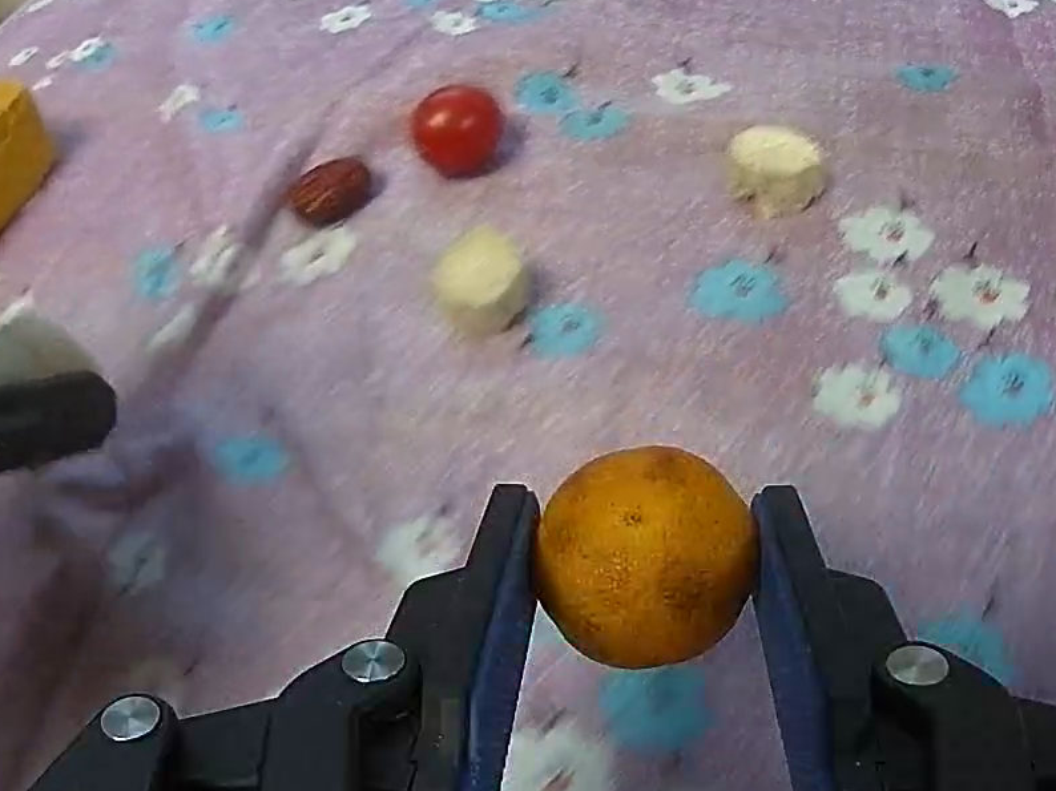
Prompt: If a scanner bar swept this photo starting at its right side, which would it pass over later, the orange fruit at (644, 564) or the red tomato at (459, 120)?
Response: The red tomato.

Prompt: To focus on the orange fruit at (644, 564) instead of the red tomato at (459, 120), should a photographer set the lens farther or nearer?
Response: Nearer.

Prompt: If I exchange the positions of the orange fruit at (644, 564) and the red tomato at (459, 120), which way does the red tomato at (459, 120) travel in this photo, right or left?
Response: Right.

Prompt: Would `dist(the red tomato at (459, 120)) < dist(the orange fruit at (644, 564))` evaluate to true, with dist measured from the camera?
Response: No.

